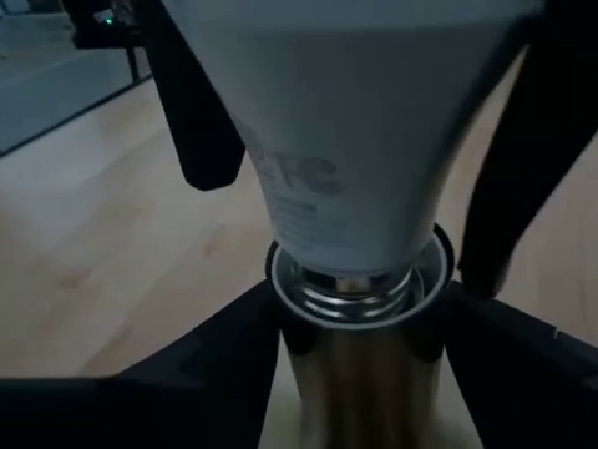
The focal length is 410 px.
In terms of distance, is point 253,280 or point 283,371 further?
point 253,280

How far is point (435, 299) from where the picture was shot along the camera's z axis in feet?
0.27

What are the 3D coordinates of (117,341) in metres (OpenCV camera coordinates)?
(-0.082, 0.053, 0.187)

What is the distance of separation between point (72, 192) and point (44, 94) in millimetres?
3100

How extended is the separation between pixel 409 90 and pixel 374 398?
0.08 m

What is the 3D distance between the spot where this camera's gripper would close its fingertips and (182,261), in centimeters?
14.2

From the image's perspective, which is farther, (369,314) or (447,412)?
(447,412)

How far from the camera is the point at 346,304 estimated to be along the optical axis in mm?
82

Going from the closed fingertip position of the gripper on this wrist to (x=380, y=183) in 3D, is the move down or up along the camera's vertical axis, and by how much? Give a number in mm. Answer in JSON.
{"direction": "up", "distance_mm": 25}

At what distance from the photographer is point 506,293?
17.3 centimetres

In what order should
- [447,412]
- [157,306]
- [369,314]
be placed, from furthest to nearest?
1. [157,306]
2. [447,412]
3. [369,314]

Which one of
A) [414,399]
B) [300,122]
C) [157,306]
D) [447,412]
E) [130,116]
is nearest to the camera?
[300,122]

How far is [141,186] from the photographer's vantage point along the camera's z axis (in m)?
0.30

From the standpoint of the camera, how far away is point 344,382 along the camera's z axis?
0.09 metres

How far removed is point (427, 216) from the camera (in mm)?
70

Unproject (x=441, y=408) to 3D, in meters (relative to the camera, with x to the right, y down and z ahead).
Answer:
(0.050, 0.064, 0.138)

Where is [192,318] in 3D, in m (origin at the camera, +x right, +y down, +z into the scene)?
(-0.050, 0.044, 0.191)

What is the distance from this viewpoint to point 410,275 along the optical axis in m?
0.08

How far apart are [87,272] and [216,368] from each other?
0.20 m

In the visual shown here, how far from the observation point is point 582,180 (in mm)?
227

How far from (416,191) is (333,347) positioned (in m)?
0.04

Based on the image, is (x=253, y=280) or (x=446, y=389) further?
(x=253, y=280)

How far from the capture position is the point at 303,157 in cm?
5.8

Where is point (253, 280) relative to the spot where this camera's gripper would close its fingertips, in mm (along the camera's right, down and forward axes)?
(-39, 9, 97)

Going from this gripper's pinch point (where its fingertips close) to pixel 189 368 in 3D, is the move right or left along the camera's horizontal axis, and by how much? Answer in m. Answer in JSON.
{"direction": "left", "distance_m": 0.033}

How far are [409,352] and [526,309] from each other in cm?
10.5
